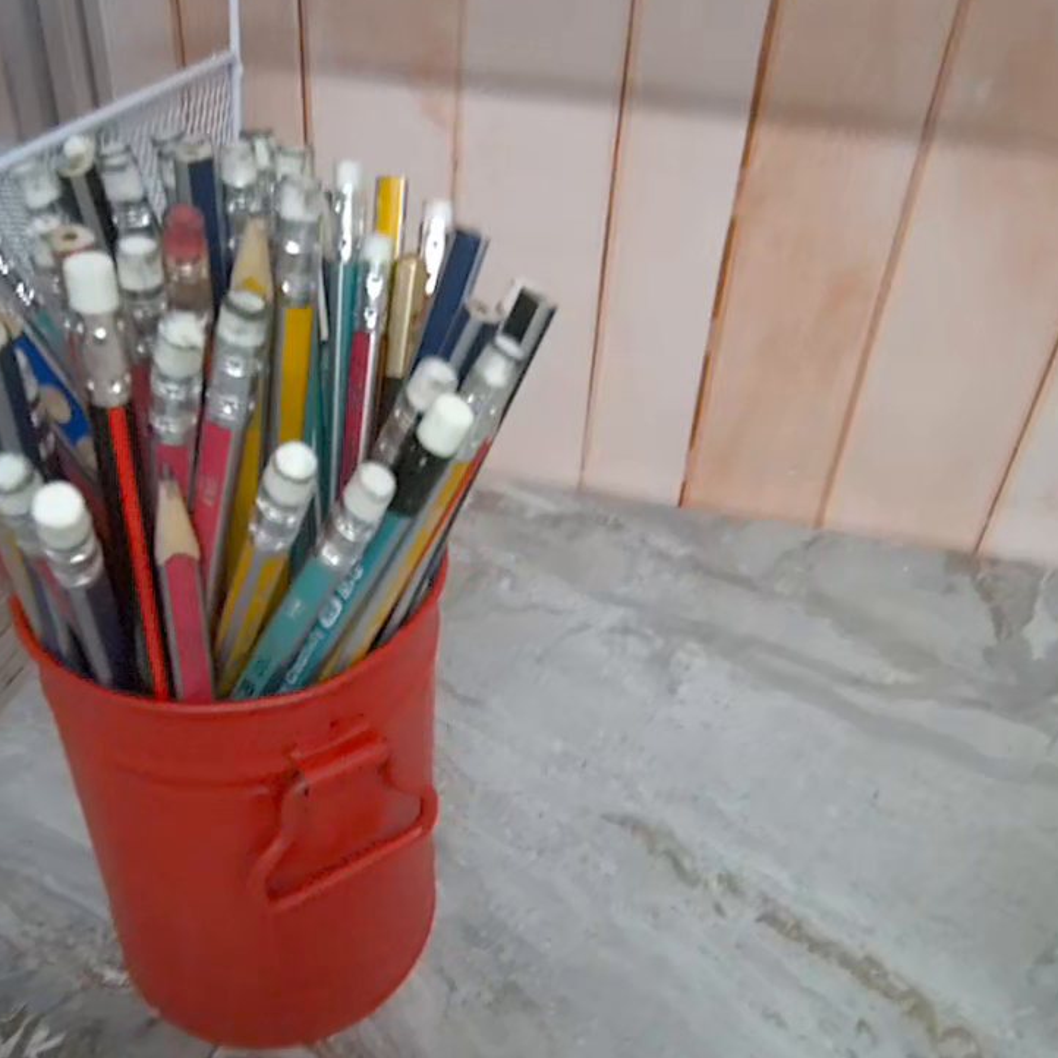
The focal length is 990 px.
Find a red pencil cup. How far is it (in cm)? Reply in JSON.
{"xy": [264, 841], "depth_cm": 20.4}
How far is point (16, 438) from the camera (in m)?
0.14
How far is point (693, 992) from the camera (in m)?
0.26
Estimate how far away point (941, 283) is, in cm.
39.5
